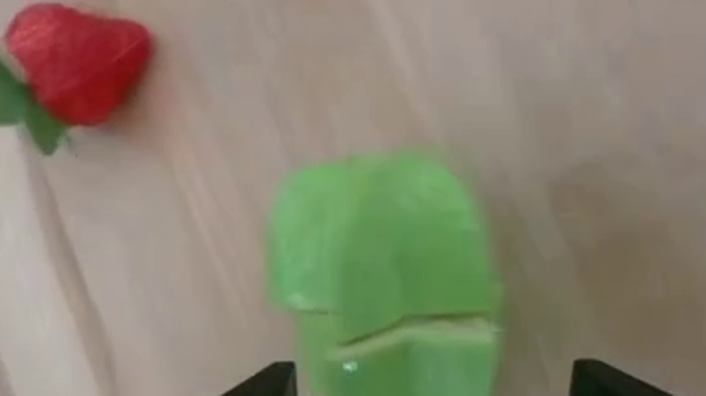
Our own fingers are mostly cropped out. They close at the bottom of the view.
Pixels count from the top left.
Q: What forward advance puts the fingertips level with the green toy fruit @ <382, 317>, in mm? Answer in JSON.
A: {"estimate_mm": 6}
